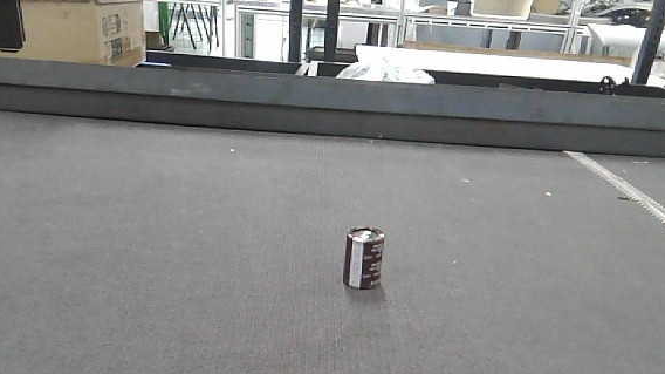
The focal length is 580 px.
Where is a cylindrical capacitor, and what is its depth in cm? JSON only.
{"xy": [364, 257], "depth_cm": 44.8}
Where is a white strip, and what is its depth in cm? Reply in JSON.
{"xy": [632, 194], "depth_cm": 70.6}
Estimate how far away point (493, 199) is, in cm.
66.4
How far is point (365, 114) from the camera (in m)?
0.859
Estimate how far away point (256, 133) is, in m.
0.861
